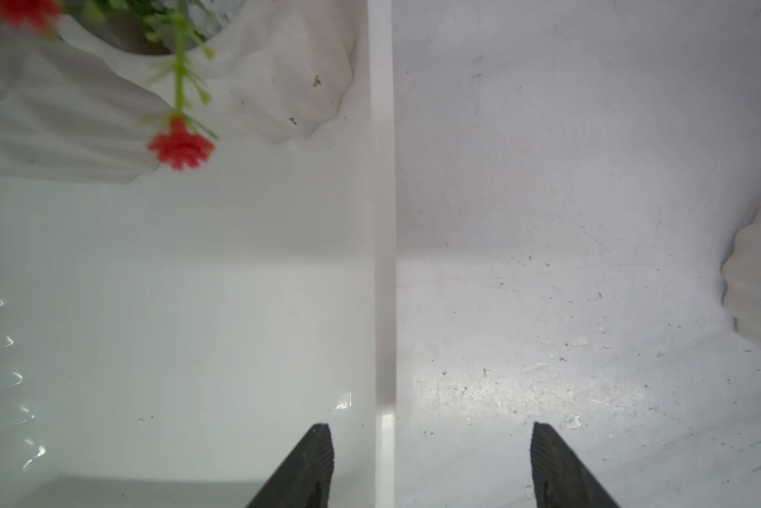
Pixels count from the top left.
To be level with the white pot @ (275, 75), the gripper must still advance 8.0 centimeters.
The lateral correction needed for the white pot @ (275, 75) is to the left.
